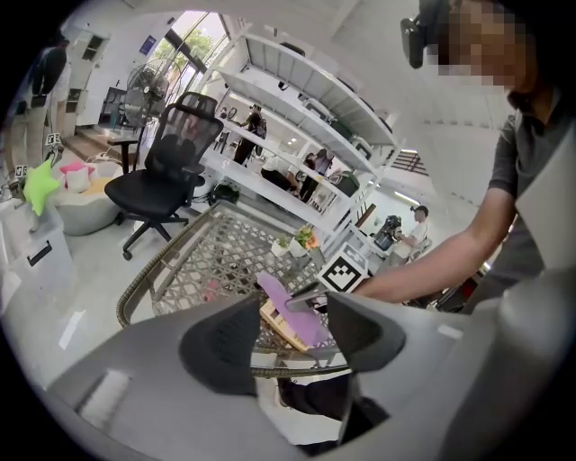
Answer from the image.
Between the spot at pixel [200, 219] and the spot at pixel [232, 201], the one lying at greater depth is the spot at pixel [232, 201].
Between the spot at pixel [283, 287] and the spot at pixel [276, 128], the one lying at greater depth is the spot at pixel [276, 128].
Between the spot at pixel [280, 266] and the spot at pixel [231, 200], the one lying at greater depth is the spot at pixel [231, 200].
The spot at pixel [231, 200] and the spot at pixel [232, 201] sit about 0.02 metres from each other.
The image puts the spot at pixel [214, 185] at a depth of 1.35 metres.
